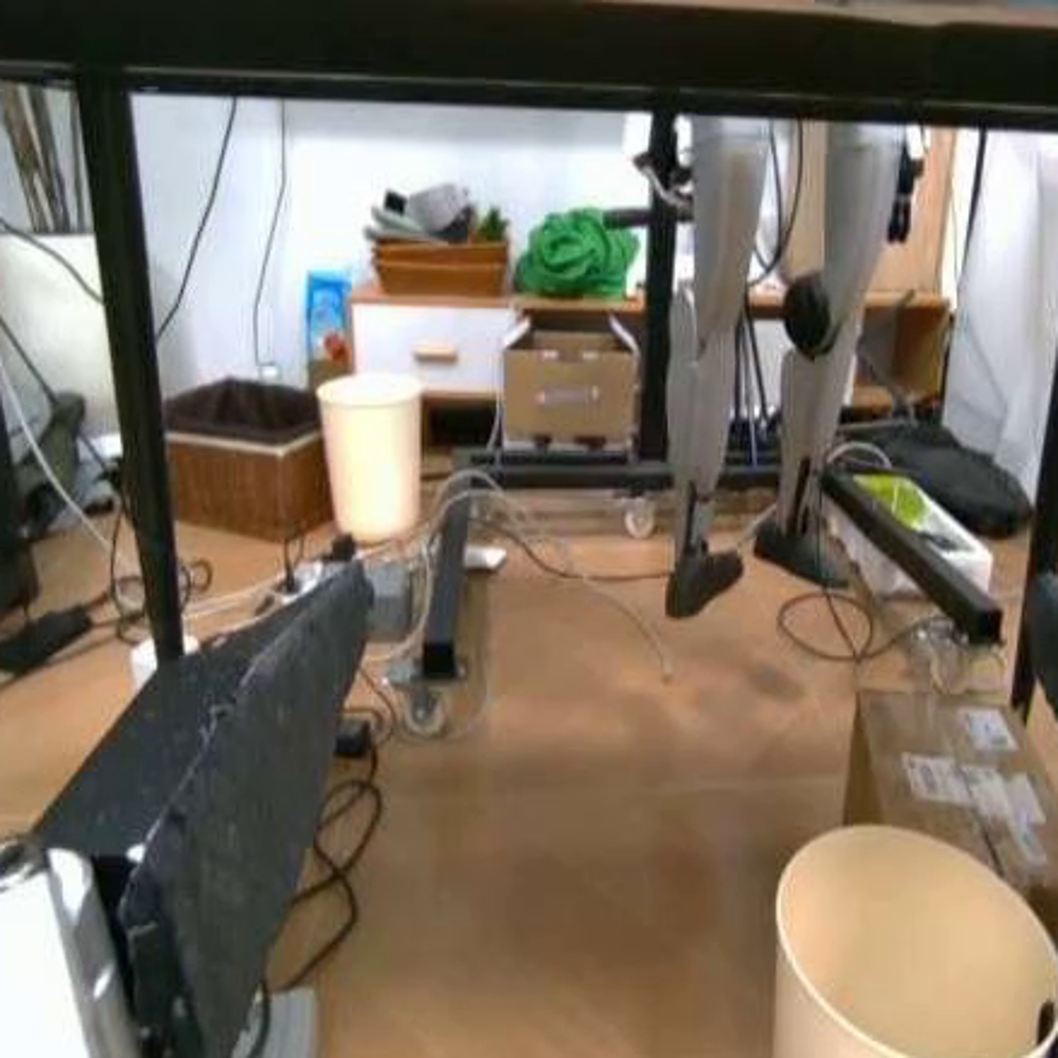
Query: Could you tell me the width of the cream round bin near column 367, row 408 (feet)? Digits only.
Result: 0.7
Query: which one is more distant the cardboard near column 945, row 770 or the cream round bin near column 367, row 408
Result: cream round bin
